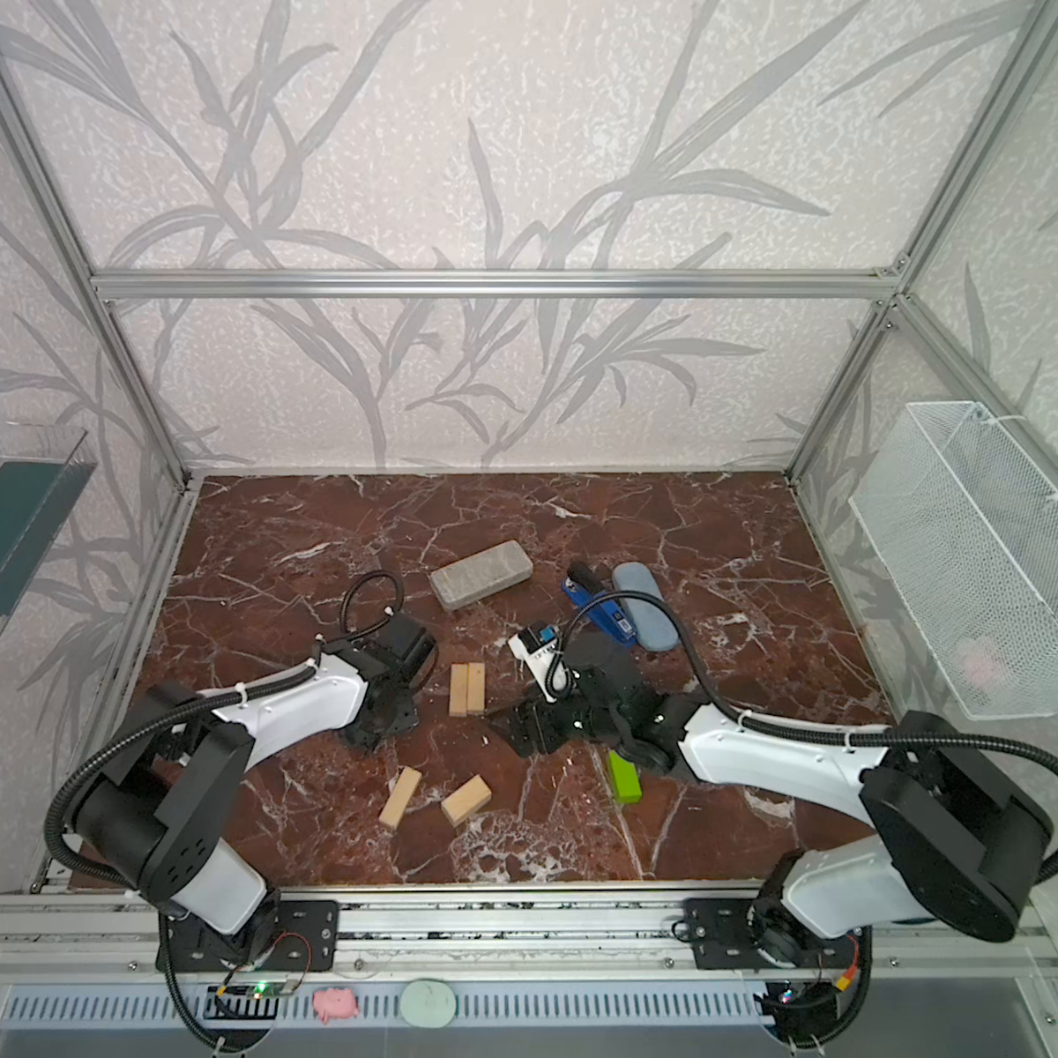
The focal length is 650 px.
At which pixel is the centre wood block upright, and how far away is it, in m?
(458, 681), 0.953 m
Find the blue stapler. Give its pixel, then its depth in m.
(610, 615), 0.993 m
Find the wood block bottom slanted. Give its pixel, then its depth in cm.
(408, 779), 86.4 cm
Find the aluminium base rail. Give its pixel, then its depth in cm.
(61, 935), 76.4 cm
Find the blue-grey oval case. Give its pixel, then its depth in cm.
(658, 629), 99.7 cm
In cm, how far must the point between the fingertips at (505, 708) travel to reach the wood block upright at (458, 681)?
11.4
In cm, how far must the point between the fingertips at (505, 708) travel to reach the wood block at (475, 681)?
10.5
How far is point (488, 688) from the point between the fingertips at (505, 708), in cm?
10.0
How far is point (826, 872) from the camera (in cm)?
59.3
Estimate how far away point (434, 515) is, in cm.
118.3
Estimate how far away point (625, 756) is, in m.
0.67
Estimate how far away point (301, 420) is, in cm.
119.5
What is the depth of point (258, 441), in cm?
122.3
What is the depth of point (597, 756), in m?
0.89
